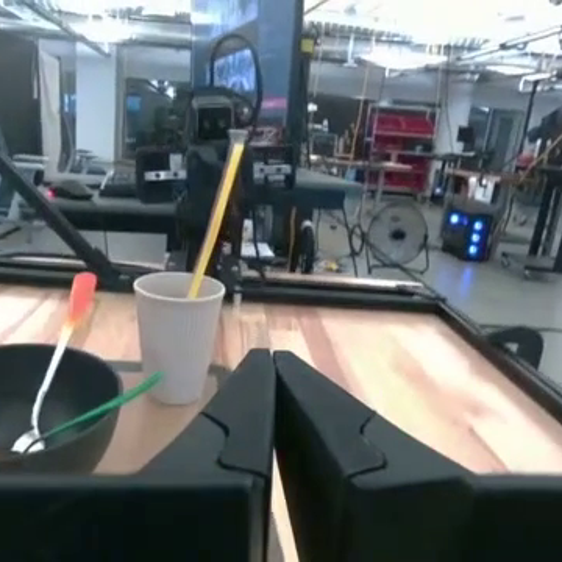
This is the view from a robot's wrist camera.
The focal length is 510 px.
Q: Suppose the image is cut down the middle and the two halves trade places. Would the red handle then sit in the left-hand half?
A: no
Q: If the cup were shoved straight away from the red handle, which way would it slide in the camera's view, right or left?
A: right
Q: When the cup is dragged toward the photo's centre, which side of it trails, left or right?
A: left
